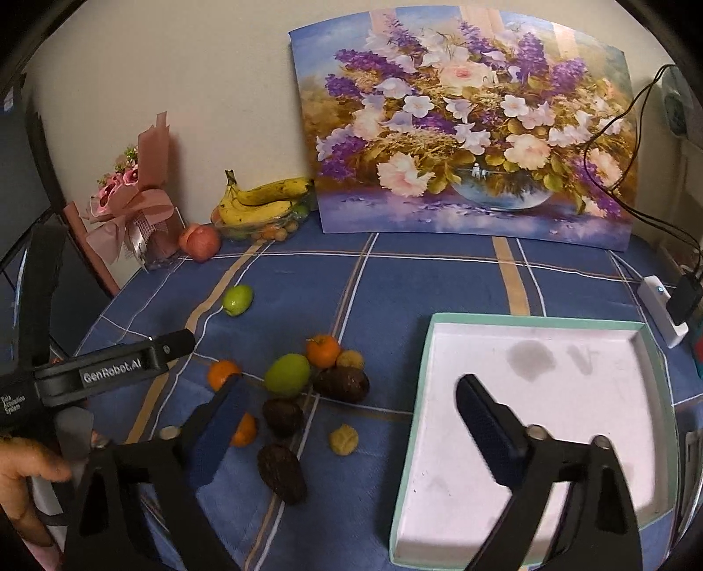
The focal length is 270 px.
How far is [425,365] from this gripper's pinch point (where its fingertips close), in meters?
0.123

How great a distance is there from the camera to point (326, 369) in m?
0.264

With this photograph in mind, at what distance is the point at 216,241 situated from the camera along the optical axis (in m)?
0.502

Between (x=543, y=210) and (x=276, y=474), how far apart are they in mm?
485

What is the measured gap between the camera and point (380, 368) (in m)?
0.263

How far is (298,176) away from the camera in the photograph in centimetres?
50.5

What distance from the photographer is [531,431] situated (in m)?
0.062

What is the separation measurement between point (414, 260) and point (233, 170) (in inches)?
17.83

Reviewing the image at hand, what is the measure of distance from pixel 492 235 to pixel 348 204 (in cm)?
24.3

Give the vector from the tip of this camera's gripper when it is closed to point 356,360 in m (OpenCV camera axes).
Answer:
(0.005, 0.020, 0.127)

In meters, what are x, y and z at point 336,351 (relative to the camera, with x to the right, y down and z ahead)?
(-0.014, 0.050, 0.268)

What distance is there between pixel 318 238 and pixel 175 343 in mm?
350

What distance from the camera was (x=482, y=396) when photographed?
84 millimetres

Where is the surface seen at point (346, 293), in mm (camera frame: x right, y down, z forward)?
(-4, -11, 346)

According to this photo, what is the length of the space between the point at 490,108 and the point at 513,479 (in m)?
0.425

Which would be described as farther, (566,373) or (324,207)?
(324,207)

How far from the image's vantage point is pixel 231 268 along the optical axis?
1.474 ft

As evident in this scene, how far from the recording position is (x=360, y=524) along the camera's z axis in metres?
0.159

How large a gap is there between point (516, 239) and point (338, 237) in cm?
30.1

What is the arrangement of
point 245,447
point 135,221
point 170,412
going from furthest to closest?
point 135,221 > point 170,412 > point 245,447

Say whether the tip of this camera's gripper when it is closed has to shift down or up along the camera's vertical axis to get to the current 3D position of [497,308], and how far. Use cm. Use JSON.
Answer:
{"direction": "up", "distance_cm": 2.8}

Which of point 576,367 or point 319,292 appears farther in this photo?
point 319,292

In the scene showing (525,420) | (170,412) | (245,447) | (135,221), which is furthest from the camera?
(135,221)

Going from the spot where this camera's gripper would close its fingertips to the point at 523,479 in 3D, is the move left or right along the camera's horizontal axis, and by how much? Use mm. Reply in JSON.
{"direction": "right", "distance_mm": 45}

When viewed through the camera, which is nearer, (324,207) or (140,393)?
(140,393)

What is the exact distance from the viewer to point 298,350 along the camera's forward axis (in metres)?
0.297

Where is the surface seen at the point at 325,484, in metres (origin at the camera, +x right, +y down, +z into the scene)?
(-0.021, 0.154, 0.189)
